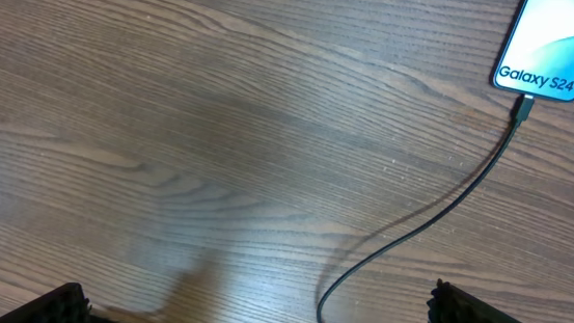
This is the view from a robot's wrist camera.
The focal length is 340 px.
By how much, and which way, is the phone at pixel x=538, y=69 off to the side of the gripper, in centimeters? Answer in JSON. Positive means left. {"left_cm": -25.5}
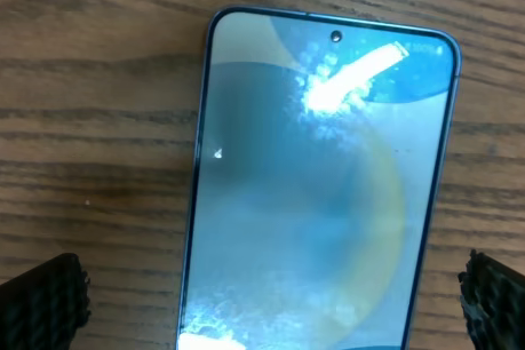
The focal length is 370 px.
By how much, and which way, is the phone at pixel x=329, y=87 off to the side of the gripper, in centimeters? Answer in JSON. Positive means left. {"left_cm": -2.0}
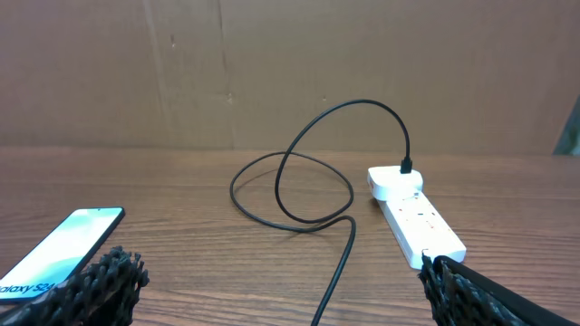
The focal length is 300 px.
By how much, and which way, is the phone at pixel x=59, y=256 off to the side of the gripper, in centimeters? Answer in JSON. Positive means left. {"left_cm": 27.1}
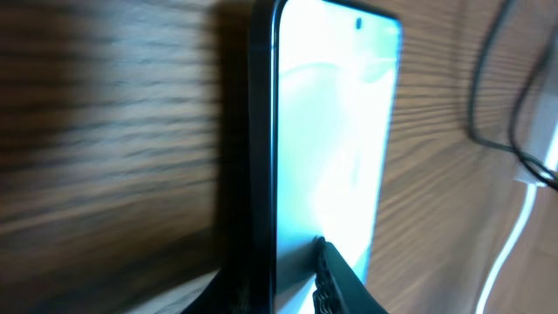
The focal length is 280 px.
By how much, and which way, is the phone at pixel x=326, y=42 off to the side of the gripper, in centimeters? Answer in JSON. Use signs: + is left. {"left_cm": -1.4}
